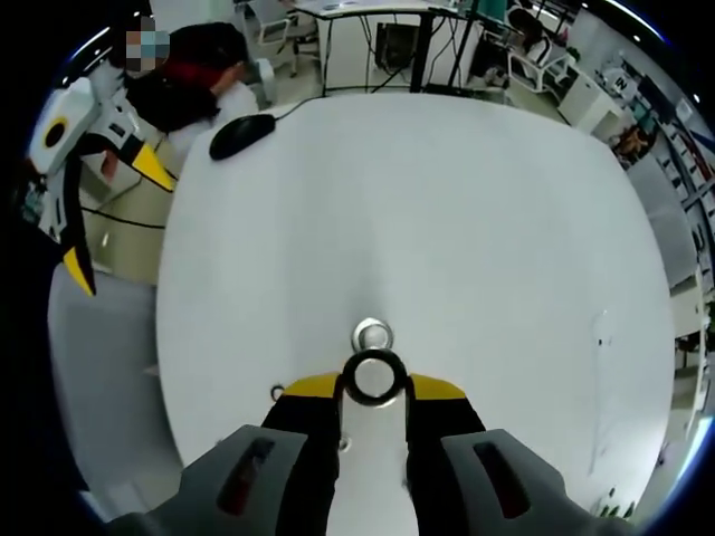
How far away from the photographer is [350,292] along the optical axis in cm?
22.2

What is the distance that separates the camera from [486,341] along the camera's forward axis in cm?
20.8

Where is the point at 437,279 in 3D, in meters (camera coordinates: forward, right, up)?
(0.227, 0.071, -0.006)

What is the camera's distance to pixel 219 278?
223mm

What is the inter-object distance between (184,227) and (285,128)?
0.202m

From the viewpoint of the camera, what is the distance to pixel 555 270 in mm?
233

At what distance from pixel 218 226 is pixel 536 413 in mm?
434

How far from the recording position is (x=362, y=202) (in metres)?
0.252

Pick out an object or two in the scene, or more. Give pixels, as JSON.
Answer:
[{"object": "large ring-shaped metal washer", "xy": [350, 379]}]

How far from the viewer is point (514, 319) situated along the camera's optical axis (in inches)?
8.46

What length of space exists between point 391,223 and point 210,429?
11.82 inches

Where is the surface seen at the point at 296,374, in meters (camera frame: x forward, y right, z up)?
(0.197, -0.063, -0.092)

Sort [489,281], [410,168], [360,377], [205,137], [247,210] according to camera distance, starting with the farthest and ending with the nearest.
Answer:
[205,137], [410,168], [247,210], [489,281], [360,377]

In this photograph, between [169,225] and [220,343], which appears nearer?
[220,343]

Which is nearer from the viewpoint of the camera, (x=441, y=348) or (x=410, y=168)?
(x=441, y=348)

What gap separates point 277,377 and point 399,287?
0.144m

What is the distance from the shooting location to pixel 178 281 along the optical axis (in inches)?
8.68

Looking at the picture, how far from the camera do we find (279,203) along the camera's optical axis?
0.251 m
